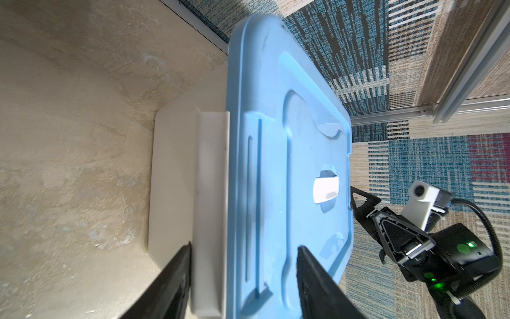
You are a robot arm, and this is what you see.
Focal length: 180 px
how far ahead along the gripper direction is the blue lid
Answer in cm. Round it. Approx. 6 centimetres.
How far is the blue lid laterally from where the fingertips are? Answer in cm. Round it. Right by 4 centimetres.
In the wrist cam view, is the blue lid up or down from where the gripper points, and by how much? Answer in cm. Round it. Up by 4 centimetres.
